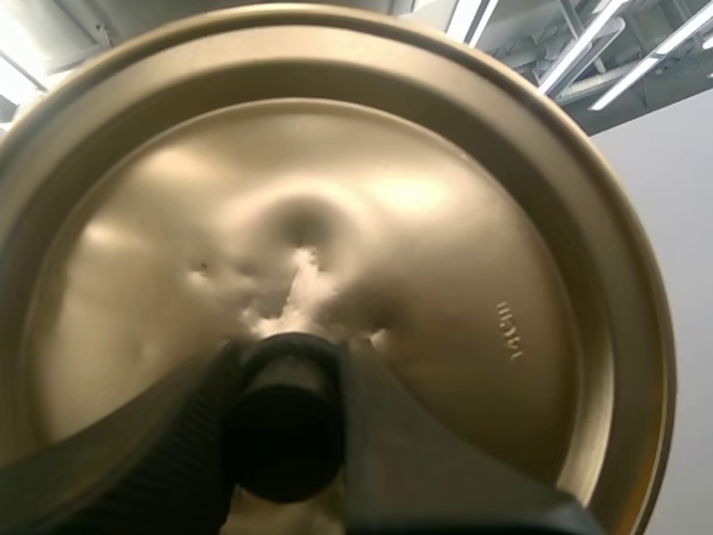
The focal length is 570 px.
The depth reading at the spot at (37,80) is 2.04 m.
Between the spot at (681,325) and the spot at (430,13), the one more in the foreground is the spot at (681,325).
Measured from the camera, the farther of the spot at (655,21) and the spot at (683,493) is the spot at (655,21).
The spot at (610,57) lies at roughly 4.79 m from the camera.
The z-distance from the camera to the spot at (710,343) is 0.56 m.
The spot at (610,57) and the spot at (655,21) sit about 0.55 m from each other.
